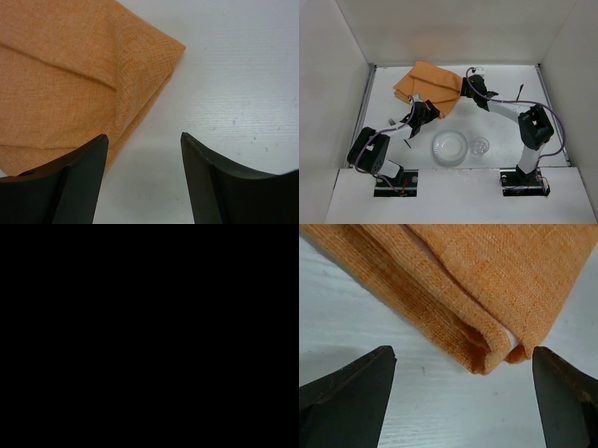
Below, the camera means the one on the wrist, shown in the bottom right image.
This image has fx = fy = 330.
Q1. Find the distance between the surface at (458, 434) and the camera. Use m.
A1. 0.208

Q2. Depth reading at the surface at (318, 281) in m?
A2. 0.156

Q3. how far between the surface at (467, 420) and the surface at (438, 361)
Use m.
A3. 0.045

